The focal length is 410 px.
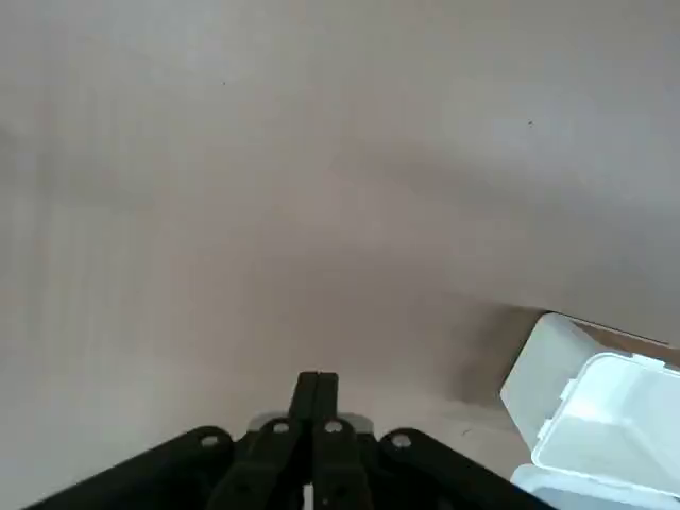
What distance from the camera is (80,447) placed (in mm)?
534

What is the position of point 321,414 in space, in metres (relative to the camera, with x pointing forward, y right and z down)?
(0.118, -0.006, 0.044)

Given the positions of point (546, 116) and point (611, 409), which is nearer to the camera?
point (546, 116)

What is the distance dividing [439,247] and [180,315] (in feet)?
0.99

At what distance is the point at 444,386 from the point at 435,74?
0.37 m

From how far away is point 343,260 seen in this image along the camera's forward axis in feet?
1.49

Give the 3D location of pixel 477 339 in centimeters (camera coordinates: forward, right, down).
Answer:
(50.2, 16.6, 9.6)

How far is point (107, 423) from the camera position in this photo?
1.710 feet

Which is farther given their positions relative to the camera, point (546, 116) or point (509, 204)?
point (509, 204)

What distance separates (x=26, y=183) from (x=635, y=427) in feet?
2.53

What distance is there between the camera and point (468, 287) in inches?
18.70

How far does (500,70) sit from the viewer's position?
1.280 feet

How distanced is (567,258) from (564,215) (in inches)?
2.11

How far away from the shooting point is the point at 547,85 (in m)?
0.40

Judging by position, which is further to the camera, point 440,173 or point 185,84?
point 440,173

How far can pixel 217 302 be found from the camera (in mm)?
465

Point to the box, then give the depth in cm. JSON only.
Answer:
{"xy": [595, 424], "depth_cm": 53.4}

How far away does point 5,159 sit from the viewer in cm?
39.8
